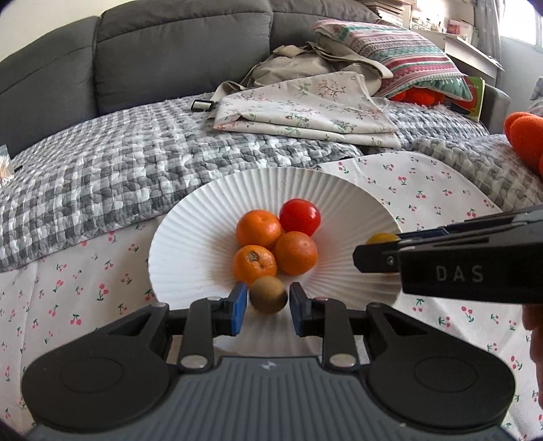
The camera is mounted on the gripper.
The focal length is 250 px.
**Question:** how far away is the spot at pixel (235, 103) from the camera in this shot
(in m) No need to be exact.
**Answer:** 0.42 metres.

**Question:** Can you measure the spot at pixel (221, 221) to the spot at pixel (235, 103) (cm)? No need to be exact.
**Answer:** 28 centimetres.

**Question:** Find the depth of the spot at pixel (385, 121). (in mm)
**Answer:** 384 millimetres.

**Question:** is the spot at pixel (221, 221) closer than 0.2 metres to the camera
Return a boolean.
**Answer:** False

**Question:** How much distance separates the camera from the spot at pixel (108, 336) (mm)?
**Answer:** 64 millimetres.

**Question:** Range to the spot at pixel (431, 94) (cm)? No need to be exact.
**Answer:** 53 centimetres.

